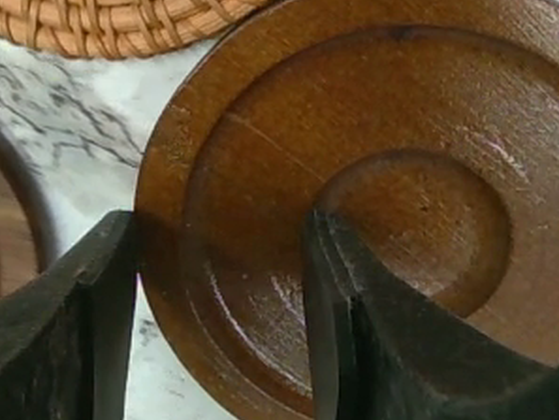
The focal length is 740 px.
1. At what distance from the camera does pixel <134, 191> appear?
Approx. 161 mm
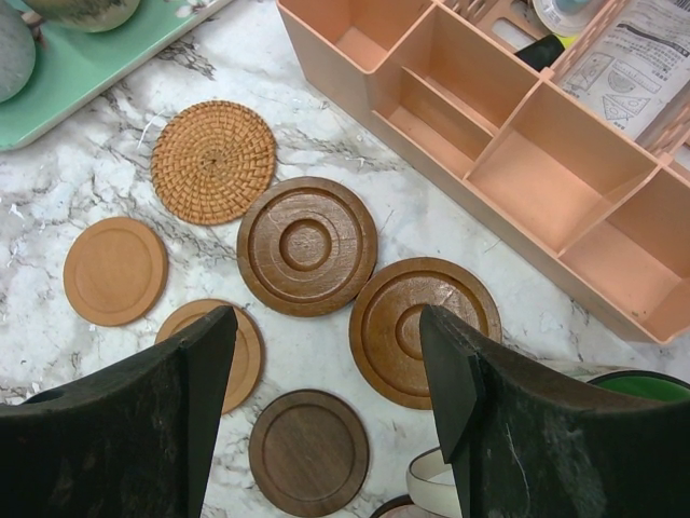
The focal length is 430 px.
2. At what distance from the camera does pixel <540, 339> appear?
Approx. 307 mm
